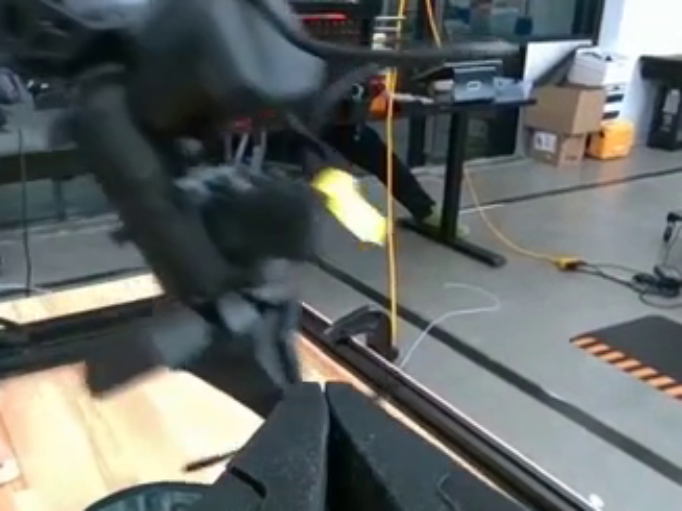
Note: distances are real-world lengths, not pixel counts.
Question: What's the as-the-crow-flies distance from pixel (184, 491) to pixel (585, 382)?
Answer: My estimate is 2.16 m.

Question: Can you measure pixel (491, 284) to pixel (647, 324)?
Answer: Just about 0.64 m.

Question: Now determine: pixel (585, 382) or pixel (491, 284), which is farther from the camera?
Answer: Pixel (491, 284) is the more distant one.

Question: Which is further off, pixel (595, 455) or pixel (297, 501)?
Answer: Probably pixel (595, 455).

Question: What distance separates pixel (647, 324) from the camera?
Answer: Around 2.83 m.

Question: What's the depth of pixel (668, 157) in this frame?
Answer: It's about 5.56 m away.

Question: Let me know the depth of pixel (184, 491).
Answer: Somewhere near 0.45 m.

